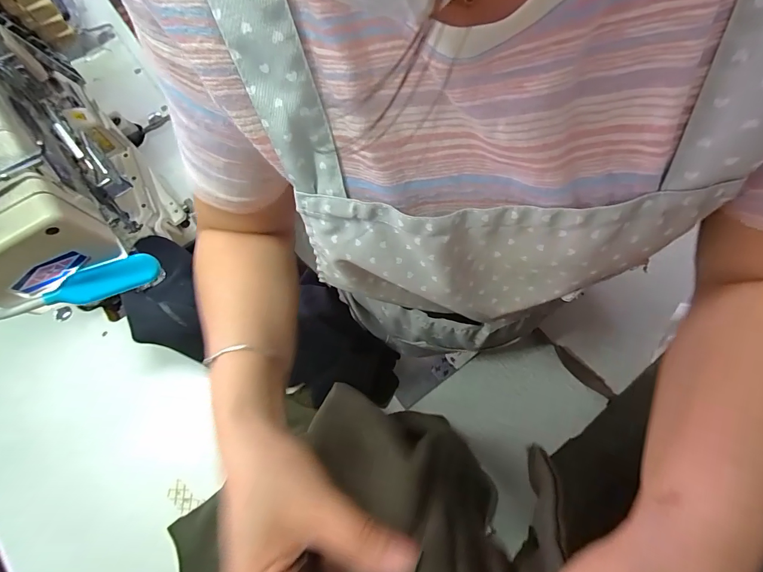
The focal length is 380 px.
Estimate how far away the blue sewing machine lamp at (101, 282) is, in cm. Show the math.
Endpoints: (43, 300), (160, 264)
Physical size ≈ 10.8 cm
Apparent size = √((160 − 43)² + (300 − 264)²) = 122 px
Depth = focal length × physical size / apparent size = 380 × 10.8 / 122 = 33.6 cm
